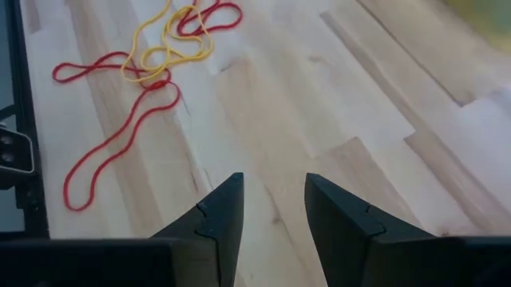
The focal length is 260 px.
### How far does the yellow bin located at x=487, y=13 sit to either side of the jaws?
Right by 21.2 cm.

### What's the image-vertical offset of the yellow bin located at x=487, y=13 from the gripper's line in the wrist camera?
Up by 8.5 cm.

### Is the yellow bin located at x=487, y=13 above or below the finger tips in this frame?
Above.

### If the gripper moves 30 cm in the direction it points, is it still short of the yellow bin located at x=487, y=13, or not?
No.

